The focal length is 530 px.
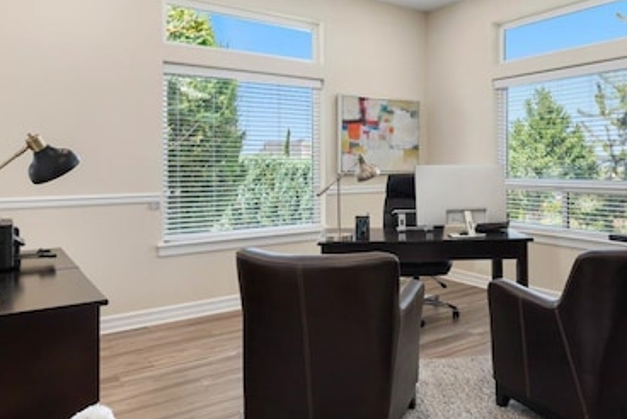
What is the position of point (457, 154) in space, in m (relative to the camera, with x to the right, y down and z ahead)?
(1.48, -0.57, 5.23)

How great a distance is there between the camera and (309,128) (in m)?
4.93

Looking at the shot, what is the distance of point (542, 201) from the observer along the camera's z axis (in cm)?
444

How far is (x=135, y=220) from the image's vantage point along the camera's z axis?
13.8ft

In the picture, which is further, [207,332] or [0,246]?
[207,332]

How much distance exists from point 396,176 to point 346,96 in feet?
3.95

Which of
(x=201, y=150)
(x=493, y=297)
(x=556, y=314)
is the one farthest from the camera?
(x=201, y=150)

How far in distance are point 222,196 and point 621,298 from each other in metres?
3.35

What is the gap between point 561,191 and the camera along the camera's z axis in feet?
13.9

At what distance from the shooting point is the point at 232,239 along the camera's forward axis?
4605 millimetres

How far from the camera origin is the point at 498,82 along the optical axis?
15.4 feet

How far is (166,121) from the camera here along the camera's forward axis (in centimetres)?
430

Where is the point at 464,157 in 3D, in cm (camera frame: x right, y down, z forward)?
(154, -53, 515)

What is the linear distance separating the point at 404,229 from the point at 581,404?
5.99ft

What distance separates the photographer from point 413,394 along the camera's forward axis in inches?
99.0

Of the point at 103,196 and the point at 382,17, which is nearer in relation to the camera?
the point at 103,196

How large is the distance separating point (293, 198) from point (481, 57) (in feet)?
7.40

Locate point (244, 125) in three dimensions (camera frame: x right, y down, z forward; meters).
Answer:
(-0.56, -0.73, 4.62)

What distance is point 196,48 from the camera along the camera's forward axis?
4311 mm

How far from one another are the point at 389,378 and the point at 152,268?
8.87 ft

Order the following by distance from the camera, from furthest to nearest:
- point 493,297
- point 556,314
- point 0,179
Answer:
point 0,179, point 493,297, point 556,314

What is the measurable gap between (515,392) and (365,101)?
334 cm

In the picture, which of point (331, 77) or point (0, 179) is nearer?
point (0, 179)
